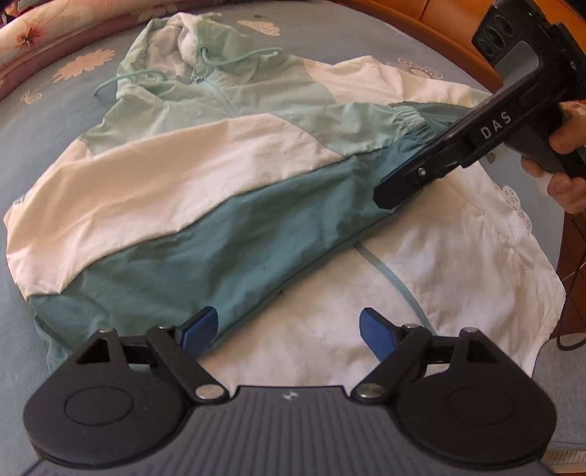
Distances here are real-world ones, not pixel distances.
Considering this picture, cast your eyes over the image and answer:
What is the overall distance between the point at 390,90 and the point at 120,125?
37.3cm

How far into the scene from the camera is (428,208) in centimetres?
25.6

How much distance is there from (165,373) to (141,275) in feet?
0.435

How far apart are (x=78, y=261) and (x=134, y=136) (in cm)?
15.6

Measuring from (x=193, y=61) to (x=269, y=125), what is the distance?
17.8 cm

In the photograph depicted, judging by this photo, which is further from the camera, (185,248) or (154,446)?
(185,248)

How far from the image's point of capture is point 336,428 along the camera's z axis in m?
0.048

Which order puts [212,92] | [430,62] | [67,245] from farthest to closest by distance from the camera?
[430,62] > [212,92] > [67,245]

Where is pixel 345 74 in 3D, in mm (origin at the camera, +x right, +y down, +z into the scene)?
(87, -272, 361)

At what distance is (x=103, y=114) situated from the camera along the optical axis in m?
0.269

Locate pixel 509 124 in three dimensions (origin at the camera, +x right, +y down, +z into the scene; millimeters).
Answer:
(114, -65, 97)

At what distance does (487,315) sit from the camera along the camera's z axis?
209 mm

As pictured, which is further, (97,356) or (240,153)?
(240,153)

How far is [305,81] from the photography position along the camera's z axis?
32.3 cm

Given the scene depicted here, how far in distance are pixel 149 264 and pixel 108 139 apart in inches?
7.02

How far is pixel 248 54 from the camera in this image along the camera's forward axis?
287 millimetres

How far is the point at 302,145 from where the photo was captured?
26.2 centimetres

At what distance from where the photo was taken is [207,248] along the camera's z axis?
20.1cm

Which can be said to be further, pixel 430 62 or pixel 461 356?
pixel 430 62

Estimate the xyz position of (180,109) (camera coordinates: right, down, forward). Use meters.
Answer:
(-0.125, -0.156, 0.262)

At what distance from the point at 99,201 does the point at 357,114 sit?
28.4 centimetres

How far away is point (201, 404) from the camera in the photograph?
0.056 metres

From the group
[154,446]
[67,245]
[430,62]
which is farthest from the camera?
[430,62]
